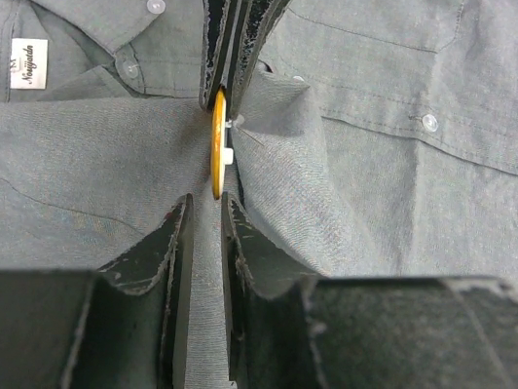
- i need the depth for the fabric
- approximately 258 mm
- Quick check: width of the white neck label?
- approximately 22 mm
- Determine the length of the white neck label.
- approximately 33 mm
